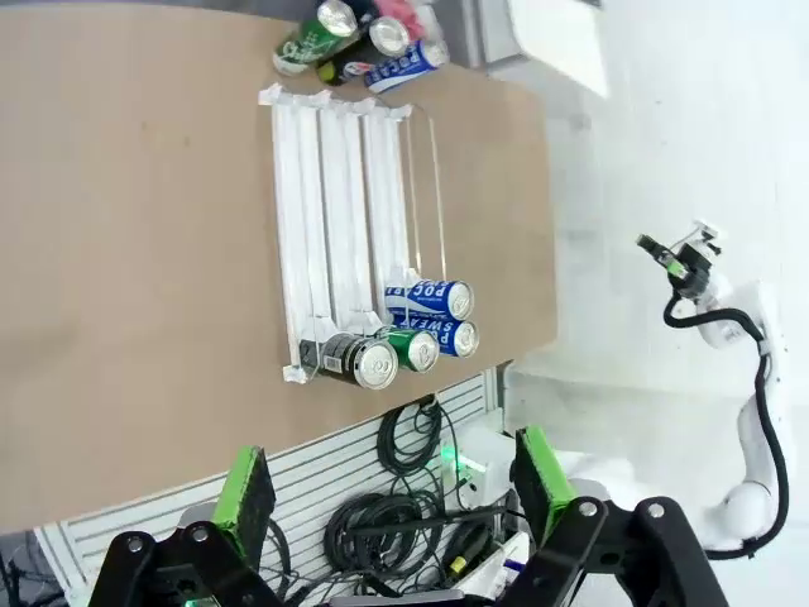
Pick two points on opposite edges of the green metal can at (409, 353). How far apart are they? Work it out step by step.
True span ≈ 4.7 cm
Edges: (408, 369), (411, 330)
Span in pixels = sqrt((411 - 408)^2 + (369 - 330)^2) = 39 px
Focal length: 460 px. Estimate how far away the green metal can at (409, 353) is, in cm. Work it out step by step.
Distance from the camera = focal length * true span / span in pixels = 460 * 4.7 / 39 = 55.4 cm
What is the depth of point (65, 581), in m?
0.47
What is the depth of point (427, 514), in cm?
99.7
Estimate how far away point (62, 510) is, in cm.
38.2
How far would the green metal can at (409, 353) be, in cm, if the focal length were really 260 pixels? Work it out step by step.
Distance from the camera = focal length * true span / span in pixels = 260 * 4.7 / 39 = 31.3 cm
